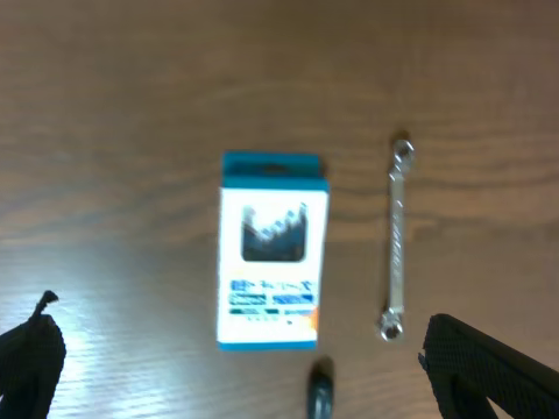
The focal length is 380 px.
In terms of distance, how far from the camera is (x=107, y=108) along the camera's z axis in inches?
10.16

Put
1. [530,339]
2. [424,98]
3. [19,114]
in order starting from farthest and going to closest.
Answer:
[530,339], [424,98], [19,114]

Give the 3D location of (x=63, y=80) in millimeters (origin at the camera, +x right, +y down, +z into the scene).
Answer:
(-151, -90, 249)

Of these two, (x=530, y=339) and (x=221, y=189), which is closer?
(x=221, y=189)

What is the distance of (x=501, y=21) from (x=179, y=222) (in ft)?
0.98

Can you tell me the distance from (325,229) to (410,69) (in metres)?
0.14

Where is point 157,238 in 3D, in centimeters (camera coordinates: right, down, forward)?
(-9.3, 2.2, 27.9)

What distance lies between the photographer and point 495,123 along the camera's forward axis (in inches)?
12.92

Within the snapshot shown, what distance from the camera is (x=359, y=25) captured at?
11.43 inches

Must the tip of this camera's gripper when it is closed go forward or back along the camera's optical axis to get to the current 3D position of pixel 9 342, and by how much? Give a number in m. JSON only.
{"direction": "back", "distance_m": 0.022}

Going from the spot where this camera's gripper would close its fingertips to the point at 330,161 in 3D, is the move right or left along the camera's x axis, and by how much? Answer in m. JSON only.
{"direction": "right", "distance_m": 0.049}

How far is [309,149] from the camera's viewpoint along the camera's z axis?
29.6 centimetres

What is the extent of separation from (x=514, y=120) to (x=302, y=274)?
0.22 metres

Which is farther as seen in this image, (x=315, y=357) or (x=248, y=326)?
(x=315, y=357)

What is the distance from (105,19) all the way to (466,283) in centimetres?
35.7

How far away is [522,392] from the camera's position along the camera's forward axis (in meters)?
0.07

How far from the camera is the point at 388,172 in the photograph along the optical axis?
31.3cm

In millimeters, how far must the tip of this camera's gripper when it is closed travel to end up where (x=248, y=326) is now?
195

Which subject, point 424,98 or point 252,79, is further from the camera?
point 424,98

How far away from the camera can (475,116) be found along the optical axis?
0.32m

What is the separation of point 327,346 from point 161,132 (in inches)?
8.68

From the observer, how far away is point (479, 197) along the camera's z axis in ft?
1.10

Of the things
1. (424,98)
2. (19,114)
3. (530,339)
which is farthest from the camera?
(530,339)

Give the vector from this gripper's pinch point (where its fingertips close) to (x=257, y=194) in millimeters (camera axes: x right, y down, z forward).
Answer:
(-6, -45, 174)

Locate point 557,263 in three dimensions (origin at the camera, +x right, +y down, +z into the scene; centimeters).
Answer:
(24.6, 4.8, 36.3)

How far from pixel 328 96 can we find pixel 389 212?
10.6 cm

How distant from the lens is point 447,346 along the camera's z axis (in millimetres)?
89
